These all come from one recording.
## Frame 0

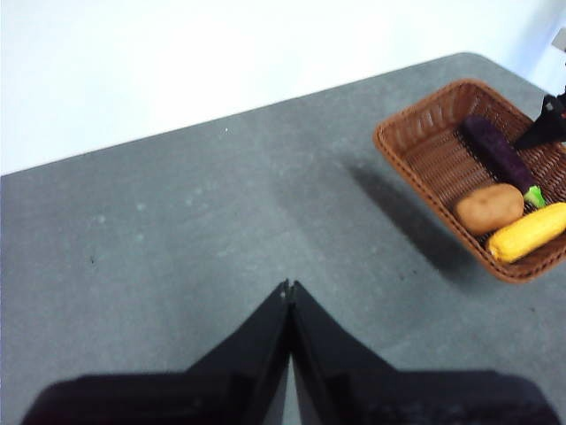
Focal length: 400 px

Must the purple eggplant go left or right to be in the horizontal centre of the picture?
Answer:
left
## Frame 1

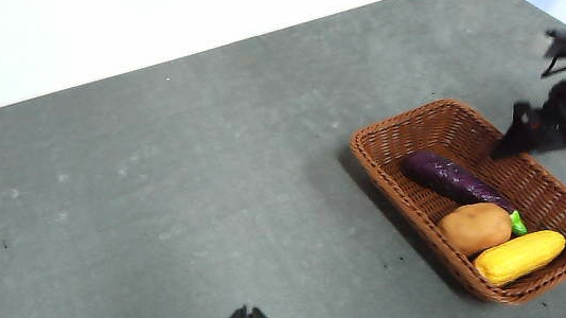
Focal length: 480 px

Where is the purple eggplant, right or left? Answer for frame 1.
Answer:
right
